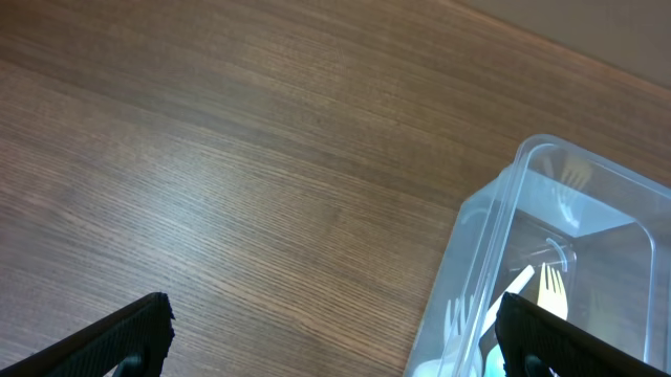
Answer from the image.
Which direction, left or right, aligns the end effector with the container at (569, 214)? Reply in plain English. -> From the hand's current position, the container at (569, 214) is to the right.
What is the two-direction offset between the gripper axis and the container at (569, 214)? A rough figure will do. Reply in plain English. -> The sideways and vertical offset from the gripper's axis to the container at (569, 214) is 19 cm right and 7 cm down.
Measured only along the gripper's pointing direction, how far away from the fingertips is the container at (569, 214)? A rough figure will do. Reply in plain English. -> The fingertips would come level with the container at (569, 214) after a forward move of 17 cm.
